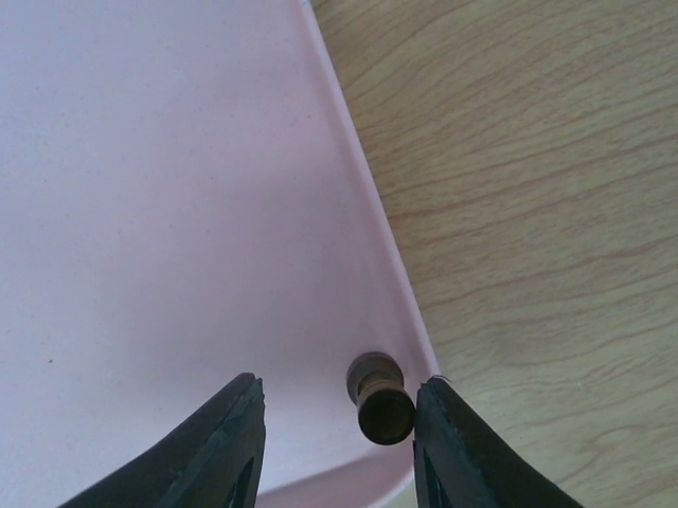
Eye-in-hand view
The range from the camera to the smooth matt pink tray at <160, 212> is 125mm.
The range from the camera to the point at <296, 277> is 126mm.
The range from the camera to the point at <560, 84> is 130mm.
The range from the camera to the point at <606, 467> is 130mm.
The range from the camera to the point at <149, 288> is 125mm.
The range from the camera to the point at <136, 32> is 126mm.
